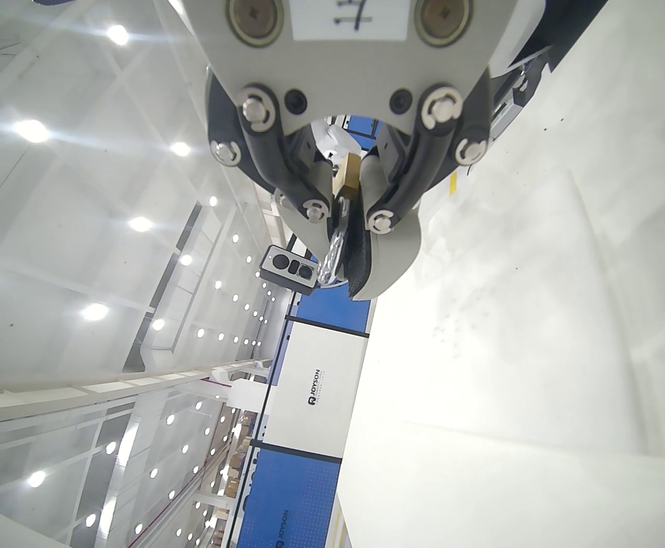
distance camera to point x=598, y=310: 0.14 meters
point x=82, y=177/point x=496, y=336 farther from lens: point x=82, y=177
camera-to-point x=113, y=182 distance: 5.72 meters
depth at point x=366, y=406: 0.55 meters
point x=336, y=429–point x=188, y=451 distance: 11.12 meters
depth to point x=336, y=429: 2.67 meters
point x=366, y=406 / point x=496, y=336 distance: 0.42 meters
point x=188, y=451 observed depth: 9.84 meters
